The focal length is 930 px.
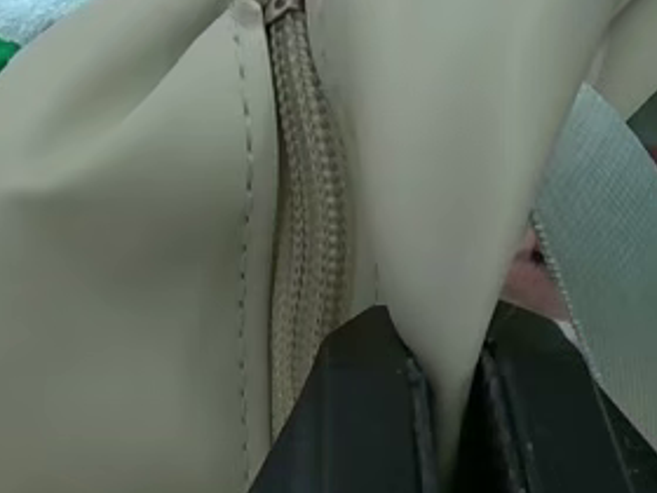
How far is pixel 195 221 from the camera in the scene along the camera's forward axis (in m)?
0.103

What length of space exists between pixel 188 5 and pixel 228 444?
2.11 inches

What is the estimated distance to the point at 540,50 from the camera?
85mm

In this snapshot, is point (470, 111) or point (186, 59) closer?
point (470, 111)

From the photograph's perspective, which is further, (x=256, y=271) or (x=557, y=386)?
(x=256, y=271)

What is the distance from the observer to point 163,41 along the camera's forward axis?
113 millimetres

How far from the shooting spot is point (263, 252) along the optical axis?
0.339 ft

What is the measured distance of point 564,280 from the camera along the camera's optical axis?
0.103m

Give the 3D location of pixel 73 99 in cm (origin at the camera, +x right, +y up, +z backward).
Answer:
(-3.0, 1.7, -11.0)

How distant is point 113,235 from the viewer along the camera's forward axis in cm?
10.4

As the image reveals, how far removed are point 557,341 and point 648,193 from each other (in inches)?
1.37

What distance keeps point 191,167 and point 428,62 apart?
1.11 inches

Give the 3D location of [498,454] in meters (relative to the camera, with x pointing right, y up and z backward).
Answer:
(0.012, -0.015, -0.067)

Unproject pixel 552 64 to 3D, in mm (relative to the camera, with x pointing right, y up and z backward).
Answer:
(21, 17, -85)

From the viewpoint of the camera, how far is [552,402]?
7.0cm

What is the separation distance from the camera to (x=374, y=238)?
90mm

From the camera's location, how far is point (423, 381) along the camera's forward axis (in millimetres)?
76

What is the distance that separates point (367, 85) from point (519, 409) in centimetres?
3.9

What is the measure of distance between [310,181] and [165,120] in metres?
0.017
